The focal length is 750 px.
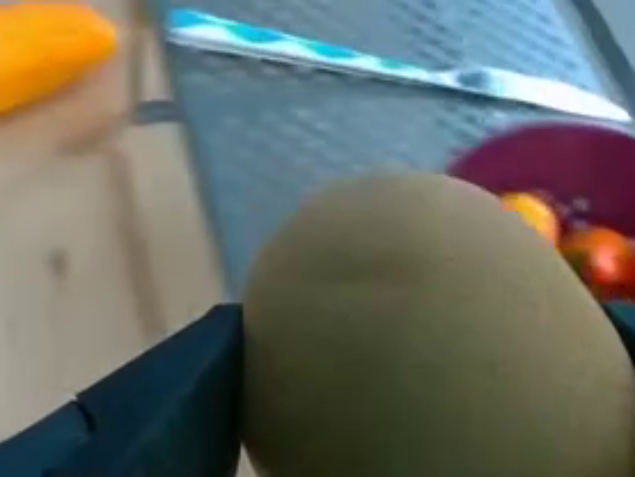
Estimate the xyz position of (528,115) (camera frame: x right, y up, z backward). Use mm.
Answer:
(103, 60, -359)

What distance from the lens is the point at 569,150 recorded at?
0.275 m

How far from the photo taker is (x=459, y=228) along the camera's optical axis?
3.67 inches

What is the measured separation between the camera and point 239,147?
1.031ft

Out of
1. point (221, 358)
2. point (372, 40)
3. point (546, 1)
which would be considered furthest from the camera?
point (546, 1)

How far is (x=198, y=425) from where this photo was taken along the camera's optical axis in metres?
0.084

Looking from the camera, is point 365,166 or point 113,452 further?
point 365,166

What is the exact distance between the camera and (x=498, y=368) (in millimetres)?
82

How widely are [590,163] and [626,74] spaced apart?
1.775m

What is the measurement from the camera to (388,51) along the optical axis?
357 mm

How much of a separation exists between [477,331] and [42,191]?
15.44 inches

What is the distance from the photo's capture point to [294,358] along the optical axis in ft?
0.297

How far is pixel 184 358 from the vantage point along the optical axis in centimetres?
8.7

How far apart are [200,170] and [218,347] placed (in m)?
0.222

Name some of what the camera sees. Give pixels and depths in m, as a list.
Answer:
- olive-green fruit [441, 393]: 0.082 m
- grey perforated stand [349, 83]: 0.343 m

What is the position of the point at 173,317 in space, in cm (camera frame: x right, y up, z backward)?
(-7.8, -4.3, -41.6)

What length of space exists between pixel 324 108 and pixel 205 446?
10.29 inches

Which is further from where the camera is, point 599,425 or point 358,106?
point 358,106
